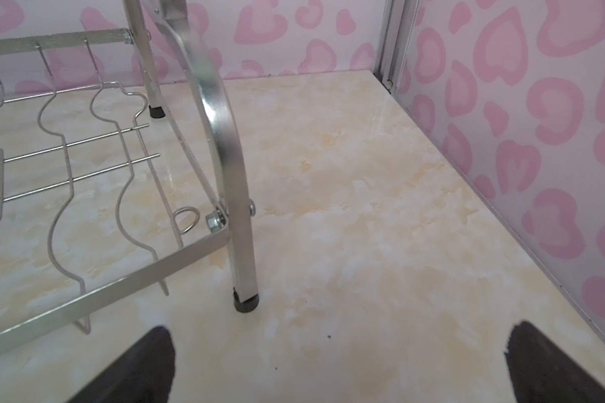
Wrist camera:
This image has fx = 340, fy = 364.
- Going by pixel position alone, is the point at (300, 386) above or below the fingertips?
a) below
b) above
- a
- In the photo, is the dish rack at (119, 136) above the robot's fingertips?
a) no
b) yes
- b
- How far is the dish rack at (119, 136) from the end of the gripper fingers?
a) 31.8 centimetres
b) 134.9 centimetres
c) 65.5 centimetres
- a
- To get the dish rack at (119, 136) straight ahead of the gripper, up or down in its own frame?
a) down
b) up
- a
